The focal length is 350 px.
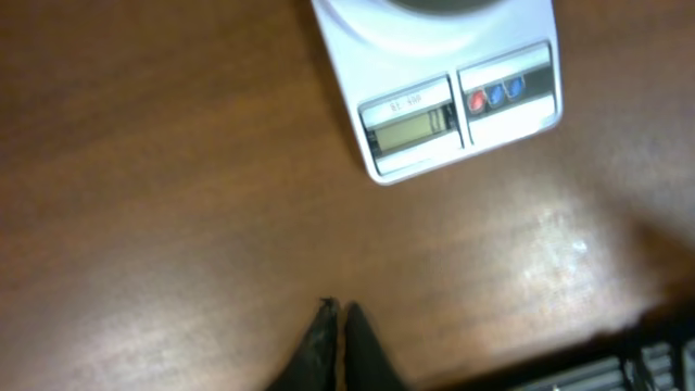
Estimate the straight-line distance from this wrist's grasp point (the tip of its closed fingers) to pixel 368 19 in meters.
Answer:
0.190

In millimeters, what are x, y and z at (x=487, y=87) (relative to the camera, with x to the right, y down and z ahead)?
(99, -77, 250)

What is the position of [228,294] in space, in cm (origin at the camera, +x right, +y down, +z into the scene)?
(-10.2, 8.5, 30.1)

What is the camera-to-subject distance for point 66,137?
0.262 m

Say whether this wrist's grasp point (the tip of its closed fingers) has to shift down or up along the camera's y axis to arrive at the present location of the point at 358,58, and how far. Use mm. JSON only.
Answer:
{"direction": "up", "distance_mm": 126}

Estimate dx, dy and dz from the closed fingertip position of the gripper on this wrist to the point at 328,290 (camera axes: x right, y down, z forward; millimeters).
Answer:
(-16, 48, 211)

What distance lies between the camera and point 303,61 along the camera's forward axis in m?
0.258

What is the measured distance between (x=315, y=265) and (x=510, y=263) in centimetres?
17.1

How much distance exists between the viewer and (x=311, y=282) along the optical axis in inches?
11.92

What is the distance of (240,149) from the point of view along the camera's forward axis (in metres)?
0.271

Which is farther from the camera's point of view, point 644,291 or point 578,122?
point 644,291

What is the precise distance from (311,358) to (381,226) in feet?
0.765

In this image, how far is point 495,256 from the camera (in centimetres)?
30.6

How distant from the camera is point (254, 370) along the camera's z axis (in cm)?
32.2

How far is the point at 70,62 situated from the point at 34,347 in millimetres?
244

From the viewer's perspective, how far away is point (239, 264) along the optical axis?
0.295 m

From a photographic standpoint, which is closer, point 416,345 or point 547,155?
point 547,155

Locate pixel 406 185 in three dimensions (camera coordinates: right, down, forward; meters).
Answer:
(0.048, -0.009, 0.286)

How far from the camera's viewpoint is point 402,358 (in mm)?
328

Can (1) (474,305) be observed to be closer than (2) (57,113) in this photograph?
No

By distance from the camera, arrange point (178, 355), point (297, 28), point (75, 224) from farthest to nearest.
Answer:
point (178, 355) → point (75, 224) → point (297, 28)

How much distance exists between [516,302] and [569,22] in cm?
23.5

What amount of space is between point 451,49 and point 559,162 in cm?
13.6

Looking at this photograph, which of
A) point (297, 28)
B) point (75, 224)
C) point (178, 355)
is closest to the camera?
point (297, 28)

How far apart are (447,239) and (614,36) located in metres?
0.200

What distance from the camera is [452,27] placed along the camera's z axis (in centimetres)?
22.6

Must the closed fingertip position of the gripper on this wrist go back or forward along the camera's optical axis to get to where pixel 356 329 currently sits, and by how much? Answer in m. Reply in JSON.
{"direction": "back", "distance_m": 0.020}
